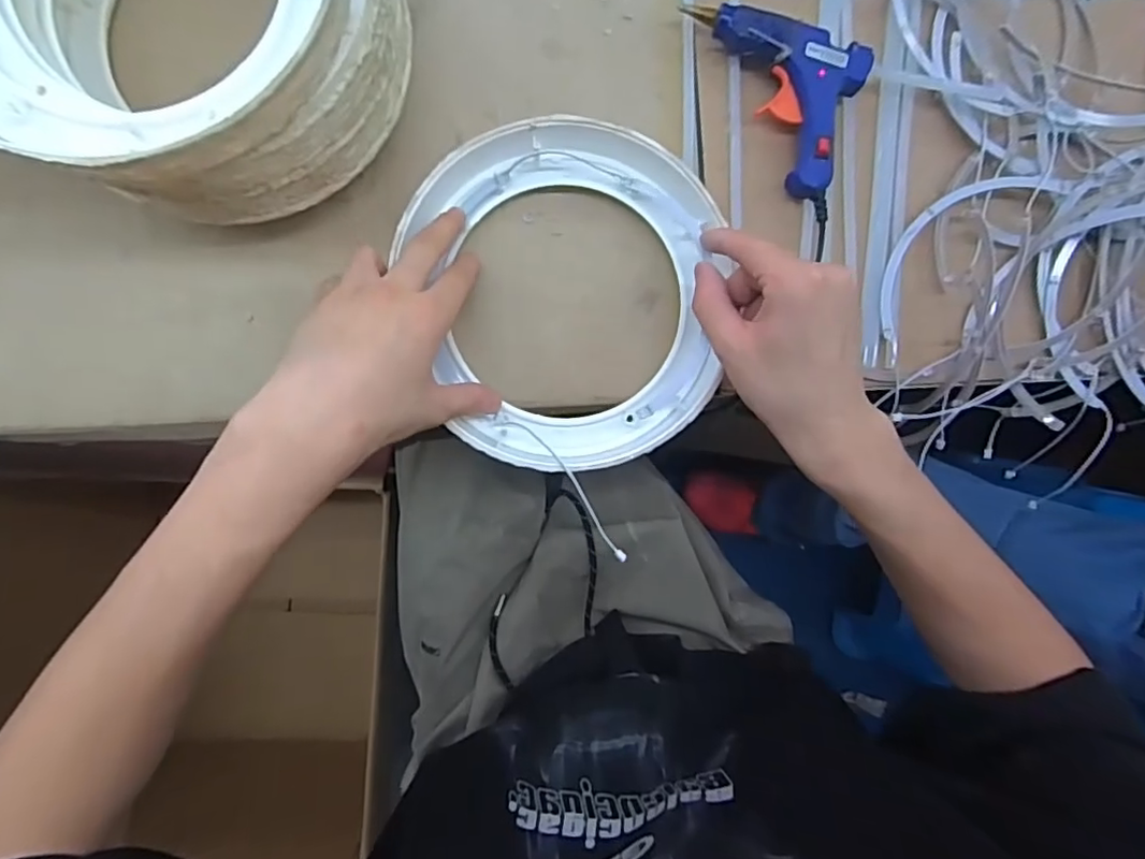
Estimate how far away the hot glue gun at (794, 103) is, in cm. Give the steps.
Endpoints: (684, 4), (822, 260)
Physical size ≈ 19.5 cm
Size in the image = √((822 - 684)² + (260 - 4)²) = 291 px
Focal length ≈ 630 px
Depth = focal length × physical size / size in the image = 630 × 19.5 / 291 = 42.2 cm
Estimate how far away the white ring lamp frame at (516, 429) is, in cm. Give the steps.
Endpoints: (551, 115), (551, 473)
Physical size ≈ 22.7 cm
Size in the image = 473 - 115 = 358 px
Depth = focal length × physical size / size in the image = 630 × 22.7 / 358 = 39.9 cm
